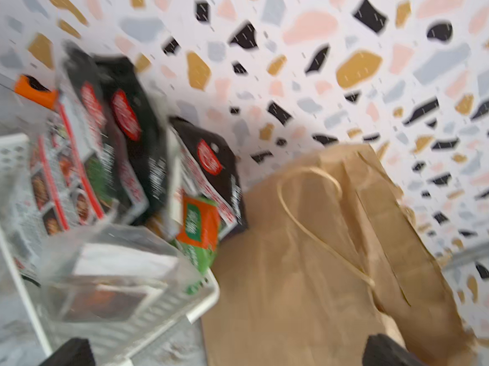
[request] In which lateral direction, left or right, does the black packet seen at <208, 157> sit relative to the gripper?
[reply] The black packet seen at <208, 157>? left.
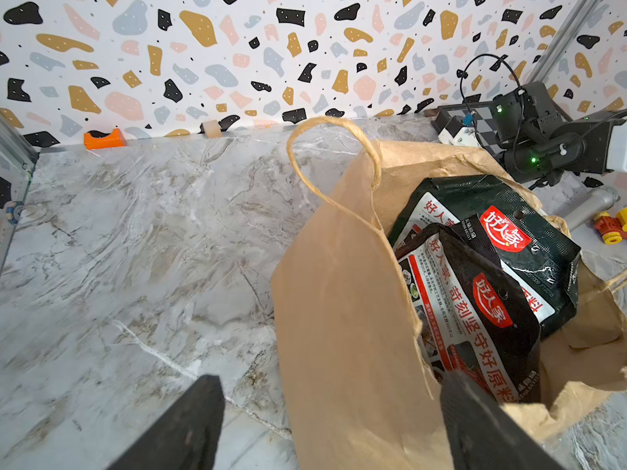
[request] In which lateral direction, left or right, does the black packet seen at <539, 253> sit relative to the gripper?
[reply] The black packet seen at <539, 253>? right.
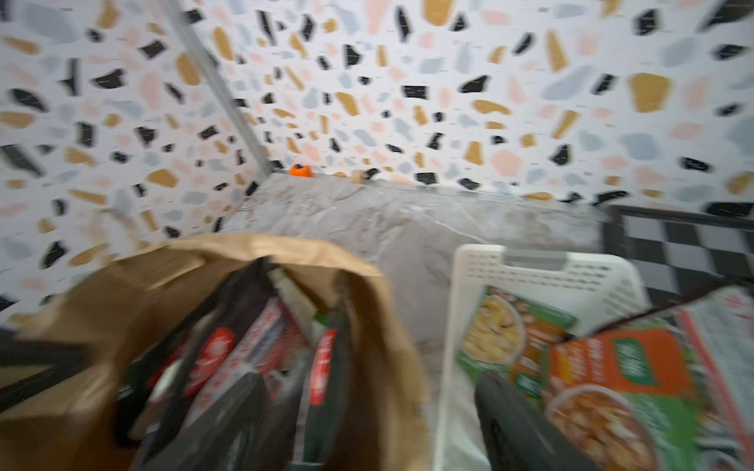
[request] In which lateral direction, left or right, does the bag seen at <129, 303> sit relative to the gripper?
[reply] The bag seen at <129, 303>? left.
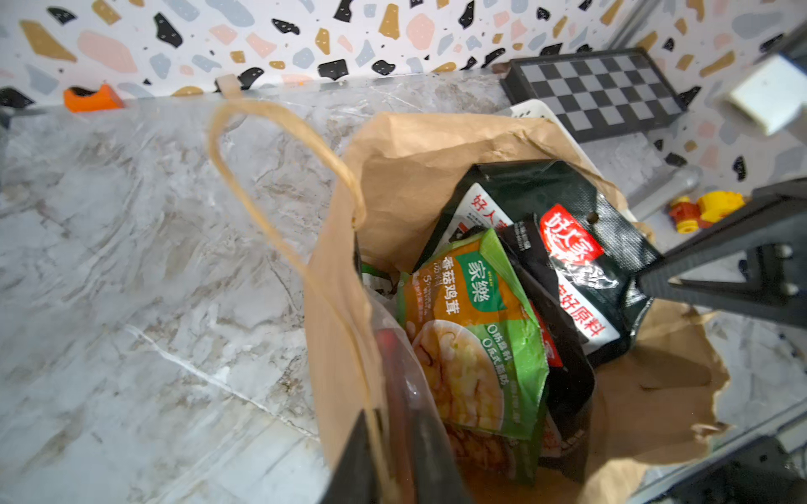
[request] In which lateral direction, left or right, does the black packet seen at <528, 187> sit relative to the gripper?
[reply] The black packet seen at <528, 187>? right.
